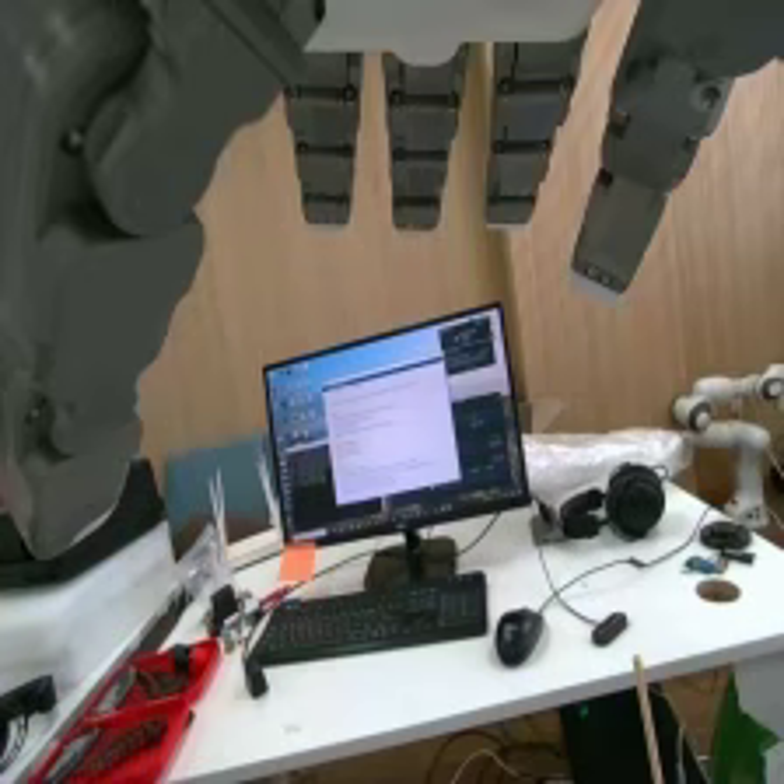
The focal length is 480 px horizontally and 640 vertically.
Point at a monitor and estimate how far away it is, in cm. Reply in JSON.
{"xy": [411, 428], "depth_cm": 102.1}
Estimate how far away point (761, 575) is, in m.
0.760
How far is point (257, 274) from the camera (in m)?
2.560
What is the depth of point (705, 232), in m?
2.504
